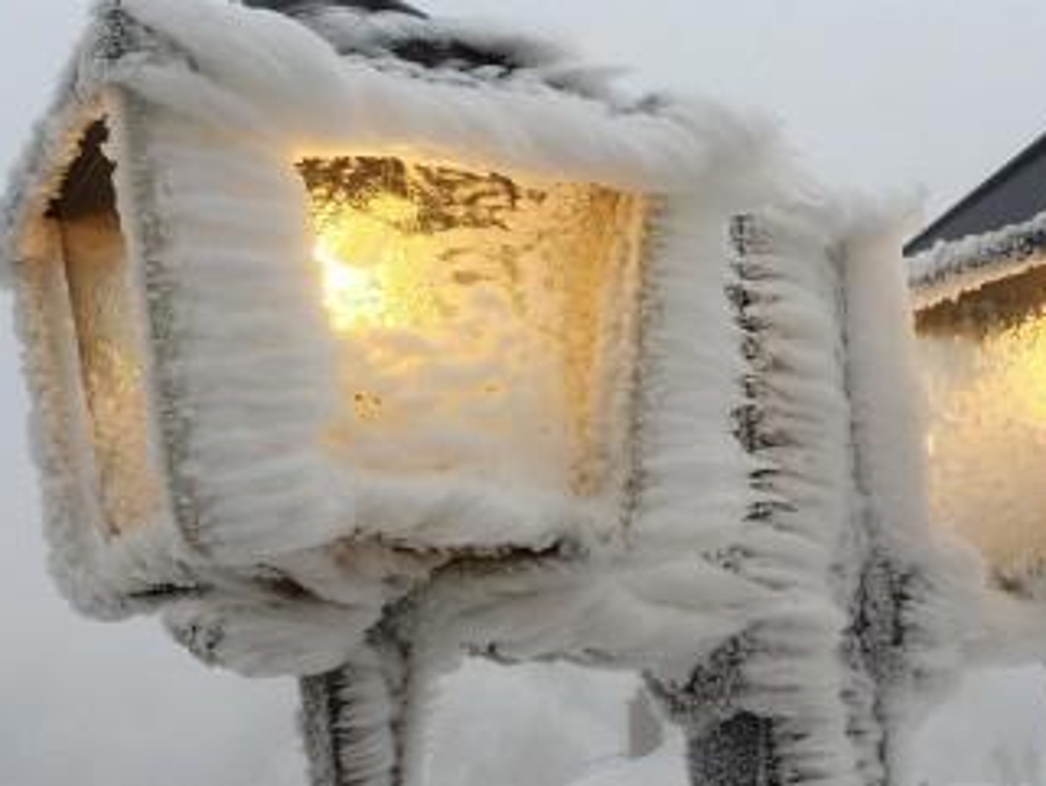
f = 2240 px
Prompt: What's the distance to the larger frosted lantern near 382,353 from the camera position? Measure in metres. Round it.
Response: about 1.4 metres

Prompt: I'm wondering whether the larger frosted lantern near 382,353 is less wide than 0.3 metres. Return a boolean.
Response: false

